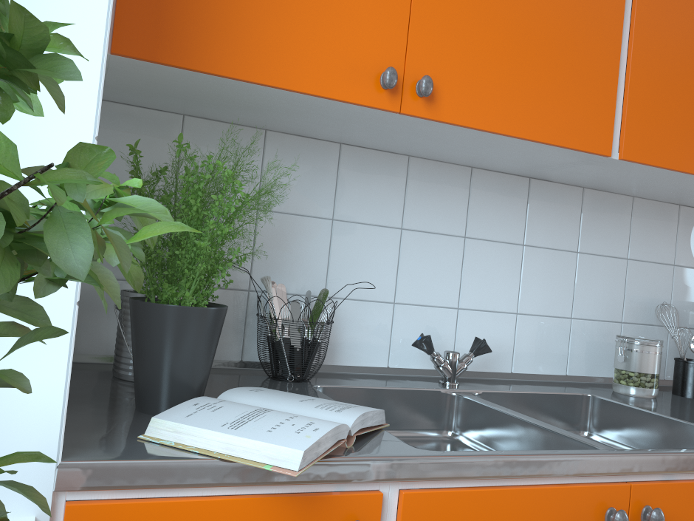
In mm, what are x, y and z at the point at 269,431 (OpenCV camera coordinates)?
(-99, 217, 831)

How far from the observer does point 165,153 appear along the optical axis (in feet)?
4.62

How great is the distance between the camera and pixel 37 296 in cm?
19

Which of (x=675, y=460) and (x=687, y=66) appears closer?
(x=675, y=460)

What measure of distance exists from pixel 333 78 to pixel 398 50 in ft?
0.48

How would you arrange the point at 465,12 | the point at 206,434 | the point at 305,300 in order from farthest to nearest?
the point at 305,300, the point at 465,12, the point at 206,434

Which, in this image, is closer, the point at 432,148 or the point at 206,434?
the point at 206,434

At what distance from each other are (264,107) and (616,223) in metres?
1.15

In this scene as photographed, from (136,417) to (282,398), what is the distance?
21 centimetres

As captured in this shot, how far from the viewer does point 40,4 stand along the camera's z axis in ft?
2.32

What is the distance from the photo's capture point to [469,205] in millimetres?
1715

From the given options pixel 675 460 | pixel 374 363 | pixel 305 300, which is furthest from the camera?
pixel 374 363

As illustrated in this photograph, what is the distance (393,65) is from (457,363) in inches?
28.2

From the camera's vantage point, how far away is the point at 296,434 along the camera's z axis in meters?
0.83

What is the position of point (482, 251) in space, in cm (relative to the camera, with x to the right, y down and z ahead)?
(36, -2, 173)

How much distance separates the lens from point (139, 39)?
3.42ft

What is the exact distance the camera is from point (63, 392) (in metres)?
0.72

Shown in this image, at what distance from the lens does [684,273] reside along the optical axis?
202 cm

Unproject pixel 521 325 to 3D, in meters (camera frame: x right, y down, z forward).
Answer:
(0.47, 0.18, 1.79)

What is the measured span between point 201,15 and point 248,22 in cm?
8

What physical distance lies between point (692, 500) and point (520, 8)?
0.97 metres

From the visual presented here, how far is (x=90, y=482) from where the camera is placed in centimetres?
74

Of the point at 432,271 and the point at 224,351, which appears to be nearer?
the point at 224,351
